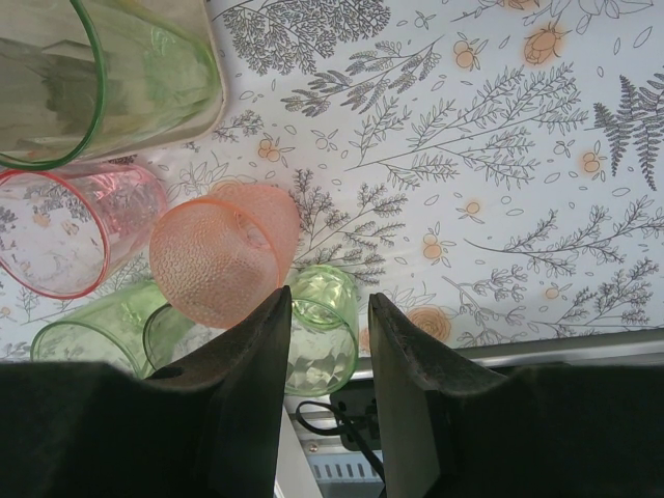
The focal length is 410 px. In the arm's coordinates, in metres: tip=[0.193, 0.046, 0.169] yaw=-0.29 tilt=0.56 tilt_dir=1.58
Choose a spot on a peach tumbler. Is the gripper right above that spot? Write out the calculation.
Peach tumbler: at (223, 258)
Spot straight below the gripper: (371, 202)
Offset right in the image ~ -0.100 m
Offset up in the image ~ -0.036 m
Image right, in the arm's axes = (cos(yaw), sin(yaw)) = (cos(-0.29), sin(-0.29)) = (0.958, -0.286)
Image up, in the arm's axes = (-sin(yaw), cos(yaw)) = (0.286, 0.958)
Move = offset right * image right + offset up * image up = -0.100 * (0.958, -0.286) + (-0.036) * (0.286, 0.958) = (-0.106, -0.006) m
Target = tip + move = (0.193, 0.046) + (-0.106, -0.006) = (0.087, 0.040) m
Distance to move = sqrt((-0.106)**2 + (-0.006)**2) = 0.106 m
Lined up (within 0.02 m)? 0.106 >= 0.02, so no
